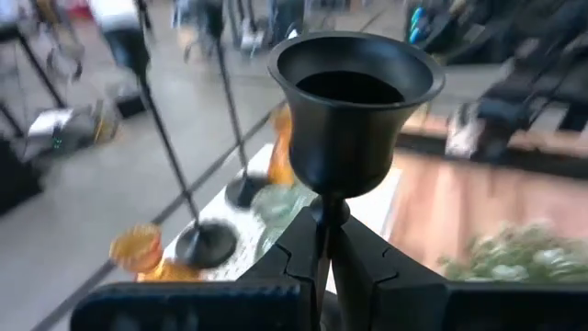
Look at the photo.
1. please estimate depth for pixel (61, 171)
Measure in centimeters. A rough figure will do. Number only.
241
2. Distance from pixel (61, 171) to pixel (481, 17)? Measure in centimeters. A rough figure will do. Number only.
297
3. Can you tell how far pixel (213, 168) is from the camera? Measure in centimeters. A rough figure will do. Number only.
220
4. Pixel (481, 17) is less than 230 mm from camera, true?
no
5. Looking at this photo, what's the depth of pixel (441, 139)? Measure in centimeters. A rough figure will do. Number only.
67
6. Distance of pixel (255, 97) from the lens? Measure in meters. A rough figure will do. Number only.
3.02
